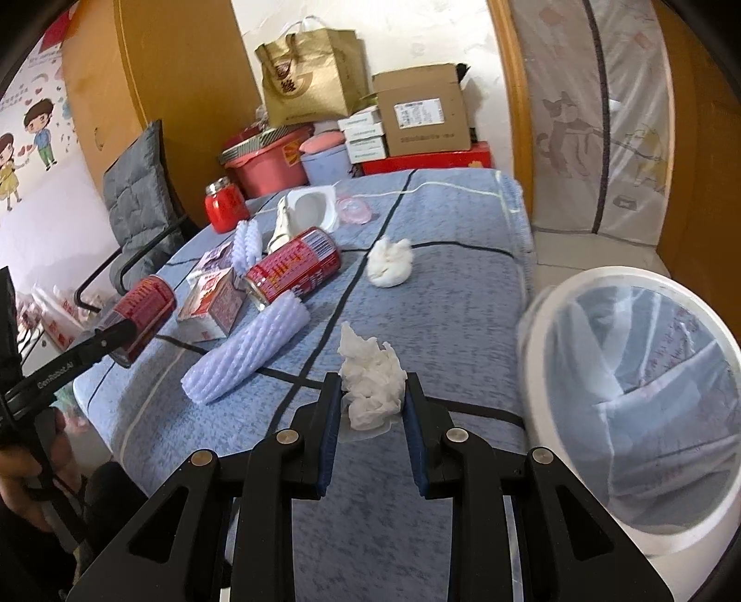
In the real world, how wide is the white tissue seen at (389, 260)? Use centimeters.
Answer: 3.7
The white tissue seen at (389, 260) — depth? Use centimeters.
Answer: 22.9
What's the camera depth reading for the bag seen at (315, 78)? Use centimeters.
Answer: 60.2
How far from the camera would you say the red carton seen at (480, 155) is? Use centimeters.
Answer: 68.0
